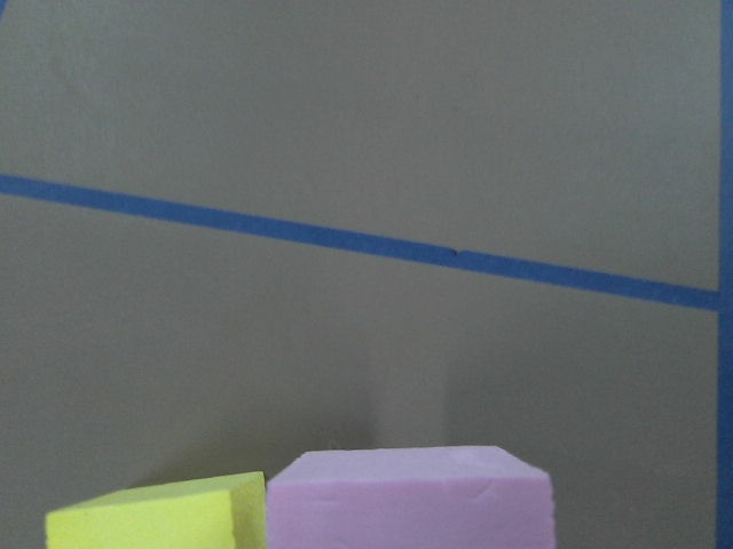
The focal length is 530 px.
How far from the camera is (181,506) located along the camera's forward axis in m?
0.18

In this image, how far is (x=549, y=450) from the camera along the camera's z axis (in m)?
0.24

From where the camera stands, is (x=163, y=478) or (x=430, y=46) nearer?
(x=163, y=478)

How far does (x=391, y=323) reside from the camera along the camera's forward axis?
25.2 centimetres

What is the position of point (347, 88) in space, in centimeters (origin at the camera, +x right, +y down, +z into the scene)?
(-1.0, -10.0, 28.1)

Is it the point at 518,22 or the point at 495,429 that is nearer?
the point at 495,429

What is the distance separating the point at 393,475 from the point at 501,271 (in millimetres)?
147

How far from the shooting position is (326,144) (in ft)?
0.90

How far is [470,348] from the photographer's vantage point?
0.819ft

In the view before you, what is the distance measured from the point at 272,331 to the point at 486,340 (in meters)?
0.10

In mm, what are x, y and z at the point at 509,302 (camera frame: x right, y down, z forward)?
(68, 12, 255)

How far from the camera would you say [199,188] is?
0.27 metres

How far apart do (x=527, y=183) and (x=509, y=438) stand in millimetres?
125

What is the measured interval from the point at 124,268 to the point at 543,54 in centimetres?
24.4

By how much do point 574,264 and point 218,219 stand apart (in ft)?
0.58

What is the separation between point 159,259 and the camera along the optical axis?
258mm

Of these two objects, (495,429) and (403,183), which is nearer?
(495,429)

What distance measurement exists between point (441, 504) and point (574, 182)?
0.20 m

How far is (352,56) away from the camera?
11.24 inches

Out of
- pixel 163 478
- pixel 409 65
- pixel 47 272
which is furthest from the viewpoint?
pixel 409 65

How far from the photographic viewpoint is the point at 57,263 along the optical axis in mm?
258

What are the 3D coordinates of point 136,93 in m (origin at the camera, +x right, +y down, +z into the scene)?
(-0.121, -0.097, 0.280)

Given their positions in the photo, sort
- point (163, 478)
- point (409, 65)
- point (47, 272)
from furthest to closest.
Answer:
point (409, 65), point (47, 272), point (163, 478)
